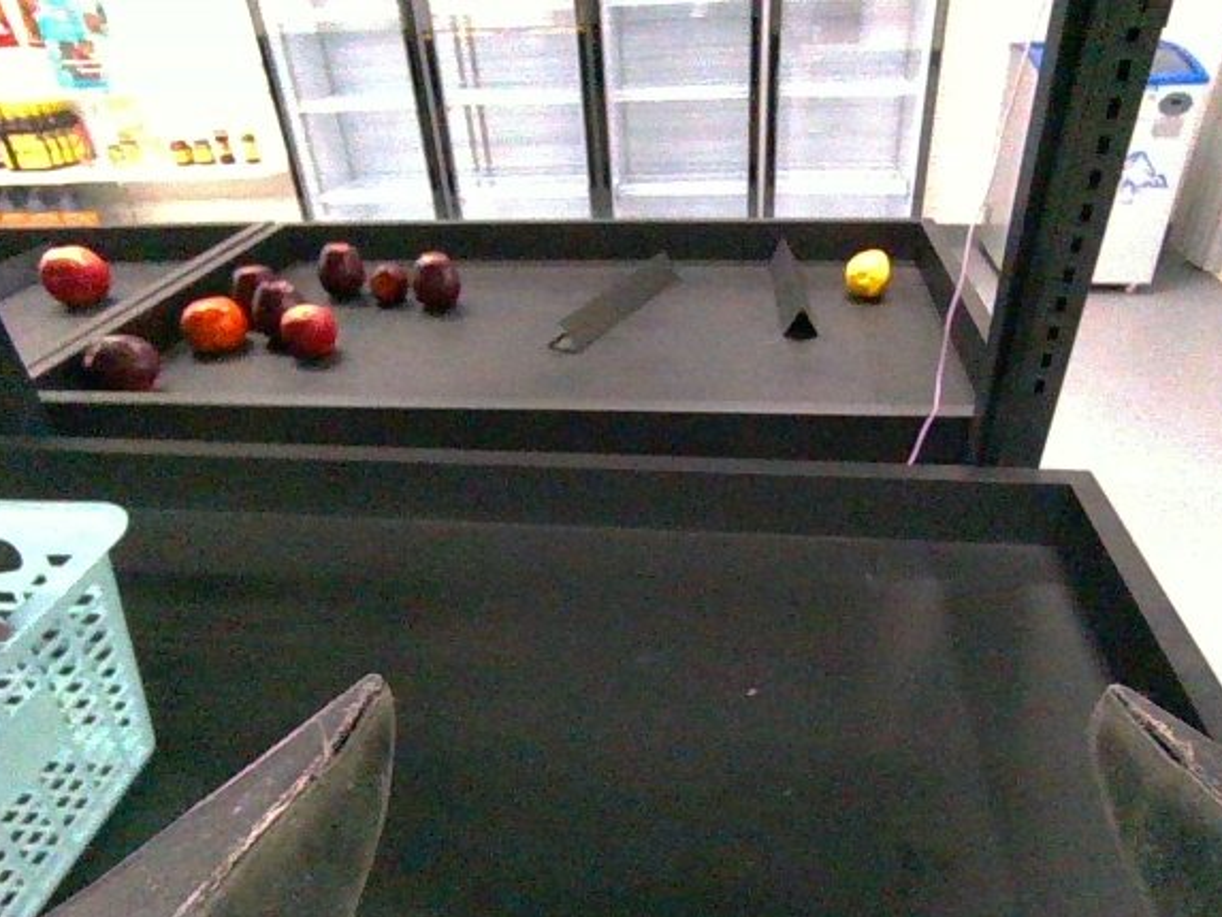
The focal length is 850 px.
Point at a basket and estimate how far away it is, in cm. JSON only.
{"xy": [56, 704], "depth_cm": 50.2}
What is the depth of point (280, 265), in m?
1.538
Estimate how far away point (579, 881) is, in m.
0.522
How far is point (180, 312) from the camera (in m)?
1.300
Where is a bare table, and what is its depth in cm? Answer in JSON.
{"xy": [628, 683], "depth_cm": 66.6}
